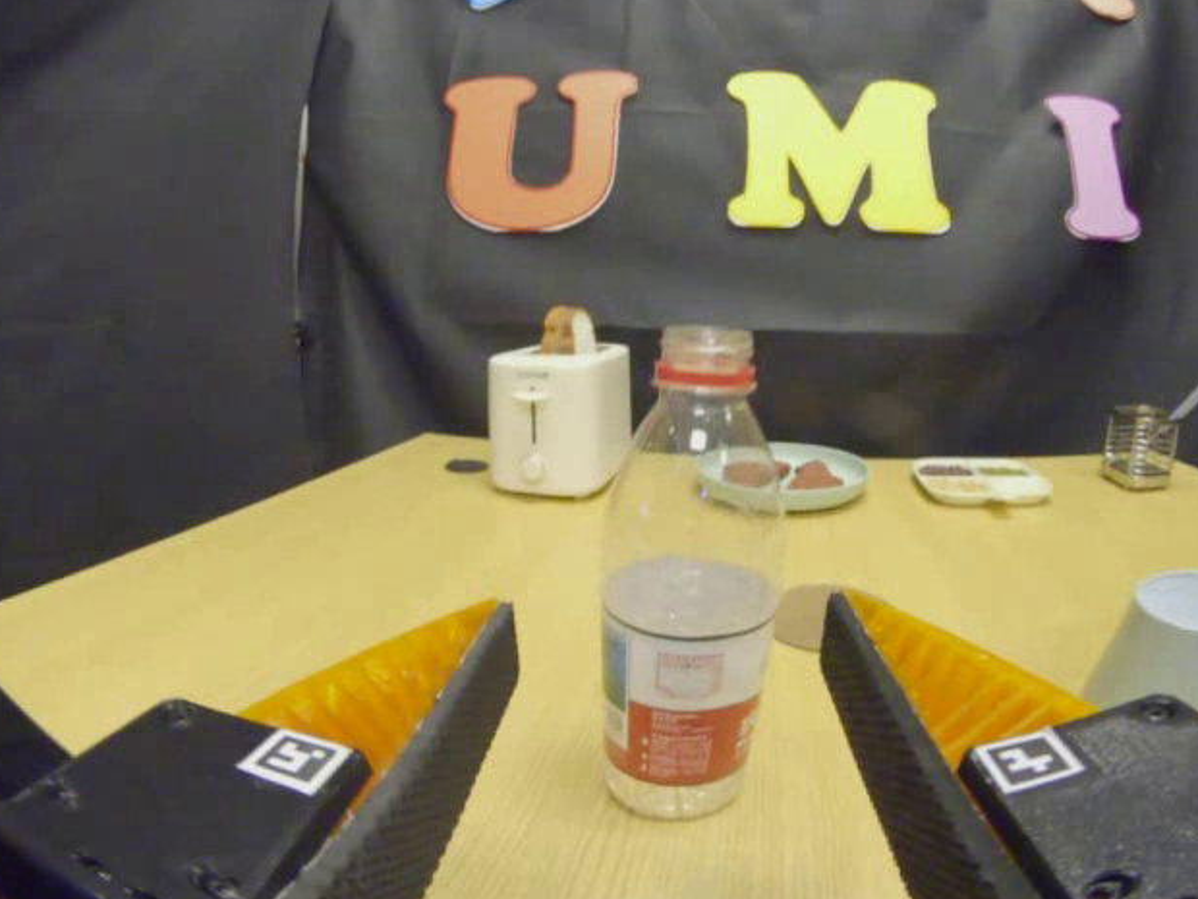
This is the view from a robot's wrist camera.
In camera-relative terms, what left/right, up/down and forward/back movement carries the round plate at (x=793, y=455) to the position of the toaster at (x=561, y=406)? (Unit: mm) A rough figure will do. left by 270 mm, then up by 83 mm, then back by 163 mm
In the picture, would the round plate at (x=793, y=455) be moved right or left to get to the white cup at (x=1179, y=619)? right
For the red-and-white label to reach the toaster, which vertical direction in the image does it need to move? up
